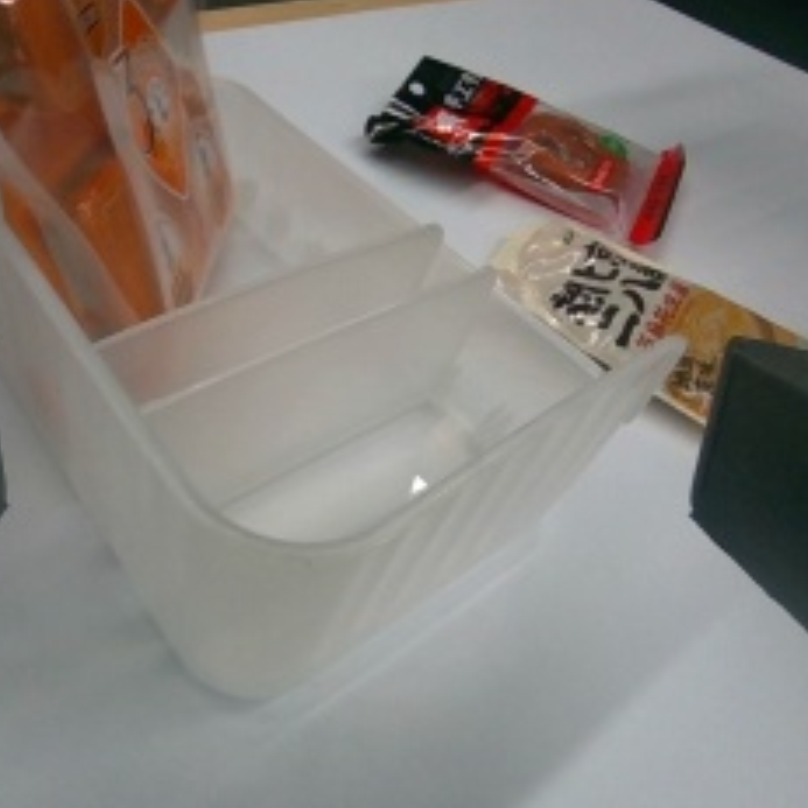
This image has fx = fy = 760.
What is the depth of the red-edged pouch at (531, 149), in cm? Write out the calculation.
Actual span ~ 15.2 cm
Endpoints: (391, 98), (670, 201)
Span in pixels = sqrt((670 - 391)**2 + (201 - 98)**2) = 297 px
Distance from the camera = focal length * actual span / span in pixels = 760 * 15.2 / 297 = 38.9 cm
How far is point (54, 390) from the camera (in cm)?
18.3
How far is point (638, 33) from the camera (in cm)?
58.1
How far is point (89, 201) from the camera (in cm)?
18.7
